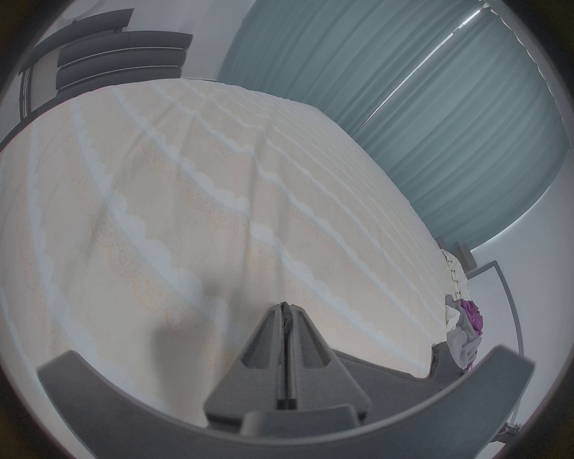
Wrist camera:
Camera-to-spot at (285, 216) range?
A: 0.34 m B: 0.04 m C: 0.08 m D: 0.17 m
D: 0.17 m
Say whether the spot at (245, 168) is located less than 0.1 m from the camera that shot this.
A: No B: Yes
A: No
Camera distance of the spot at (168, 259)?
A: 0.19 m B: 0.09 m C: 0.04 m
B: 0.09 m
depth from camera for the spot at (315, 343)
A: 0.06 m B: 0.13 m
A: 0.06 m
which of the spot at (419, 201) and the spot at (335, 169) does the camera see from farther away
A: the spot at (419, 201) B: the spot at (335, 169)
A: the spot at (419, 201)
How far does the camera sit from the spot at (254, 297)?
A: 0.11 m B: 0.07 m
A: 0.11 m
